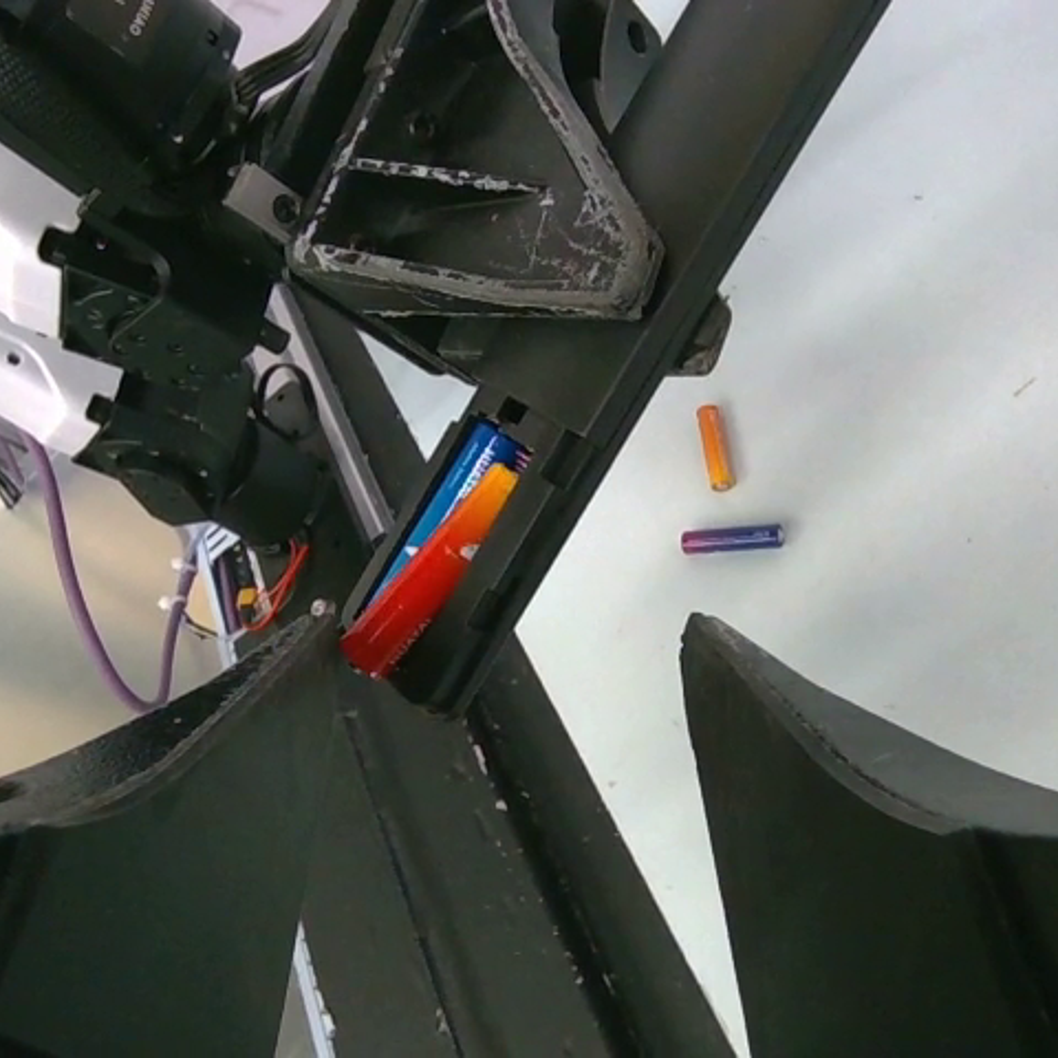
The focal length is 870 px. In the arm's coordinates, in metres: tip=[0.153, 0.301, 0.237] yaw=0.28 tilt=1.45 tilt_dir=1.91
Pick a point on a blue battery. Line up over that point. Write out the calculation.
Blue battery: at (463, 474)
Going straight down, the gripper lands at: (509, 632)
Error right in the image ≈ -0.003 m
Error up in the image ≈ 0.028 m
Image right, in the arm's axes = (cos(yaw), sin(yaw)) = (cos(0.28), sin(0.28)) = (0.961, 0.276)
Image up, in the arm's axes = (-sin(yaw), cos(yaw)) = (-0.276, 0.961)
Move = error right · image right + error up · image up = -0.003 · (0.961, 0.276) + 0.028 · (-0.276, 0.961) = (-0.011, 0.026) m
Goal = tip + move = (0.153, 0.301) + (-0.011, 0.026) = (0.142, 0.327) m
Distance to move = √((-0.011)² + 0.026²) = 0.028 m
Lined up before the move (within 0.02 m)? 0.028 ≥ 0.02, so no
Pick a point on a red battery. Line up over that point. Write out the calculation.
Red battery: at (408, 611)
Going straight down, the gripper lands at: (509, 632)
Error right in the image ≈ -0.014 m
Error up in the image ≈ 0.003 m
Image right, in the arm's axes = (cos(yaw), sin(yaw)) = (cos(0.28), sin(0.28)) = (0.961, 0.276)
Image up, in the arm's axes = (-sin(yaw), cos(yaw)) = (-0.276, 0.961)
Move = error right · image right + error up · image up = -0.014 · (0.961, 0.276) + 0.003 · (-0.276, 0.961) = (-0.014, -0.001) m
Goal = tip + move = (0.153, 0.301) + (-0.014, -0.001) = (0.139, 0.300) m
Distance to move = √((-0.014)² + (-0.001)²) = 0.014 m
Lined up before the move (within 0.02 m)? 0.014 < 0.02, so yes
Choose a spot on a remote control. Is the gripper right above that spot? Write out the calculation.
Remote control: at (772, 133)
Going straight down, the gripper lands at: (509, 632)
Error right in the image ≈ 0.064 m
Error up in the image ≈ 0.062 m
Image right, in the arm's axes = (cos(yaw), sin(yaw)) = (cos(0.28), sin(0.28)) = (0.961, 0.276)
Image up, in the arm's axes = (-sin(yaw), cos(yaw)) = (-0.276, 0.961)
Move = error right · image right + error up · image up = 0.064 · (0.961, 0.276) + 0.062 · (-0.276, 0.961) = (0.044, 0.077) m
Goal = tip + move = (0.153, 0.301) + (0.044, 0.077) = (0.197, 0.378) m
Distance to move = √(0.044² + 0.077²) = 0.089 m
Lined up (within 0.02 m)? 0.089 ≥ 0.02, so no
